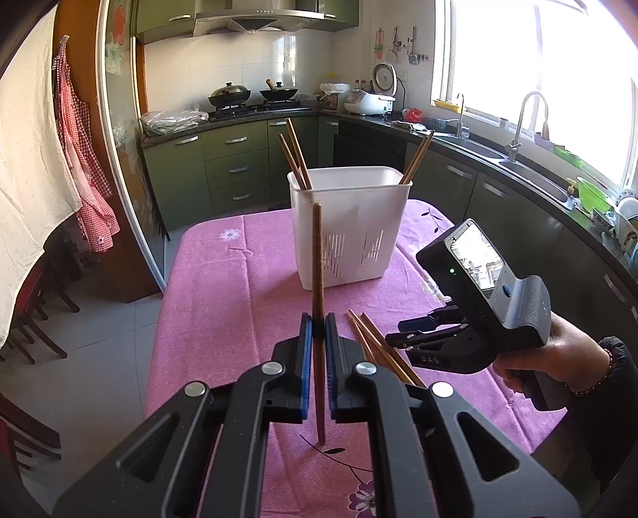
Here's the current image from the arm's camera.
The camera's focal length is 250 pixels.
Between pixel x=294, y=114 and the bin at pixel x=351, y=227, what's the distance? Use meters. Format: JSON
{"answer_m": 1.62}
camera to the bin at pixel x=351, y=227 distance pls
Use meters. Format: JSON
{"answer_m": 0.29}
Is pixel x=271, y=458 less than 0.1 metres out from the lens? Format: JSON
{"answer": false}
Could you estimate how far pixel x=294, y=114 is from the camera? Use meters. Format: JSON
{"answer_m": 1.53}
